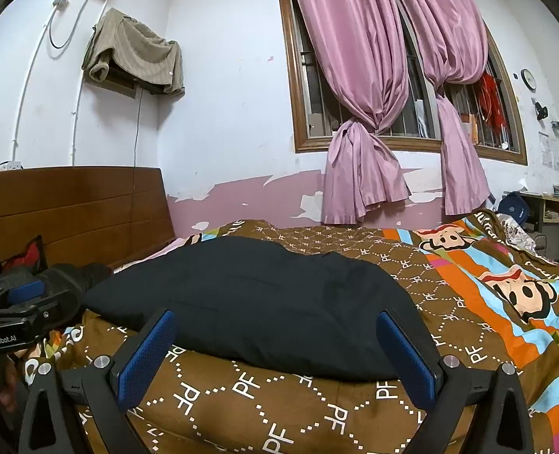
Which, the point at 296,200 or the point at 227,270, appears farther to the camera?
the point at 296,200

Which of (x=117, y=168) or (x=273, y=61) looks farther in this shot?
(x=273, y=61)

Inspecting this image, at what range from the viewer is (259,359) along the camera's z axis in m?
0.24

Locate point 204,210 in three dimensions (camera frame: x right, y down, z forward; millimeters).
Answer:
(-480, -112, 1481)

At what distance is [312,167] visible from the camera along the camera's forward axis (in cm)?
132.9

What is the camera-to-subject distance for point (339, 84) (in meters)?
1.14

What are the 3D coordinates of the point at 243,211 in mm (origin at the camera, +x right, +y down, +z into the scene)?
(-214, -93, 1437)

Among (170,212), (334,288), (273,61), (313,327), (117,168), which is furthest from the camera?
(170,212)

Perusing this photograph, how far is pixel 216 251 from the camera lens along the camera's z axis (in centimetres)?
40.5

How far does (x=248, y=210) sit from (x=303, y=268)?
3.619 ft

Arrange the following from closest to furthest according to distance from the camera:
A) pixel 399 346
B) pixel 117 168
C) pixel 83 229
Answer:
pixel 399 346
pixel 83 229
pixel 117 168

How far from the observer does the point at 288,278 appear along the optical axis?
32.8 centimetres

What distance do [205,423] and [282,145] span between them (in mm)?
1348

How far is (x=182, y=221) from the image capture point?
1.52 meters

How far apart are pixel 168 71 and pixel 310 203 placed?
4.247 ft

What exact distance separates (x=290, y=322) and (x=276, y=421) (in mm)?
115

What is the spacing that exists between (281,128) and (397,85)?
2.463ft

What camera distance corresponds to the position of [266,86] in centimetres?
128.8

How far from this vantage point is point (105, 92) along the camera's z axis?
919mm

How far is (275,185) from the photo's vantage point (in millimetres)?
1381

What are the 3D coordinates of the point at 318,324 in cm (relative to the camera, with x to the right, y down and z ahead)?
(4.5, 11.0, 25.2)

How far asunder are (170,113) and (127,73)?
0.49 m
